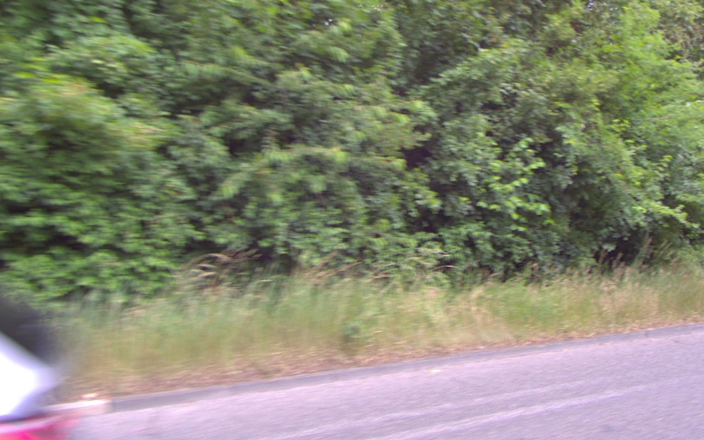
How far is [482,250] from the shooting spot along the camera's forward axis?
8.42 metres

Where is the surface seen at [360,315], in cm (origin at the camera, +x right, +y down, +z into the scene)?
(9, 97, 569)

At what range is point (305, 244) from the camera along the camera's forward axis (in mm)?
6148

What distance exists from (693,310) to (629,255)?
2.02 metres

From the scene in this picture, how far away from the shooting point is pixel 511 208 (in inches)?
305

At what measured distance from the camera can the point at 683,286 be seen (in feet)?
28.8

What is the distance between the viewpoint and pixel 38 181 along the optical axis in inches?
194

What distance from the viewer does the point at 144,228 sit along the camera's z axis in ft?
18.6

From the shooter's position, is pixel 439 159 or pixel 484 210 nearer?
pixel 439 159

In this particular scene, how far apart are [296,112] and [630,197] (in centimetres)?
550

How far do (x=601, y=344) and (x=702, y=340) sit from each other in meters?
1.71

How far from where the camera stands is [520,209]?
873cm

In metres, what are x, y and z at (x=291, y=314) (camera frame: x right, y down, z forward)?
(-0.60, 0.90, 5.30)

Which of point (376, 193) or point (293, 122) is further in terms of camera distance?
point (376, 193)

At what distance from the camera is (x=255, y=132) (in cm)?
619

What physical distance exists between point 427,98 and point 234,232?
3692mm

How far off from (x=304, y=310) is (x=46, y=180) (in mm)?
2822

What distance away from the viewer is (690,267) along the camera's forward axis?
1001 centimetres

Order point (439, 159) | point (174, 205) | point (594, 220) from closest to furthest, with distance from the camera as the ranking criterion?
point (174, 205) < point (439, 159) < point (594, 220)

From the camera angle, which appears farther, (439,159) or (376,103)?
(439,159)

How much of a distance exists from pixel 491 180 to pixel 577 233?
254 centimetres

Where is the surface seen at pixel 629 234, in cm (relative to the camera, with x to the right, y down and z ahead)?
(509, 26, 1003)

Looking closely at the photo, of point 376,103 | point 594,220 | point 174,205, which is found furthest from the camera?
point 594,220
